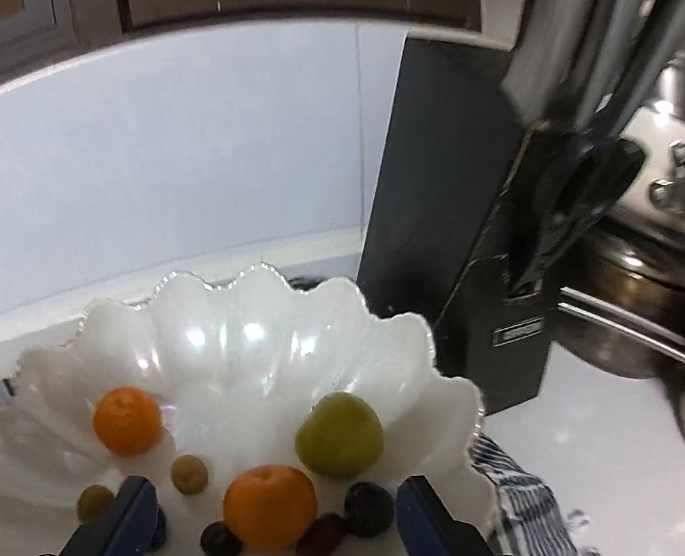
Prompt: distance camera pixel column 164, row 179
No need to be exact. Write numbers in words.
Response: thirty centimetres

Prompt: What's the as-the-crow-flies distance from pixel column 586, row 404 to pixel column 214, row 16? No need to be exact. Write numbers in words.
Response: forty-four centimetres

Prompt: Which is farther out, pixel column 410, row 86 or pixel column 149, row 307?
Response: pixel column 149, row 307

Prompt: Between pixel column 586, row 404 and pixel column 327, row 139, what's closest to the camera?
Response: pixel column 586, row 404

Prompt: What's the distance from my viewpoint to pixel column 214, row 16? No need to be exact. Write numbers in words.
Response: thirty-one centimetres

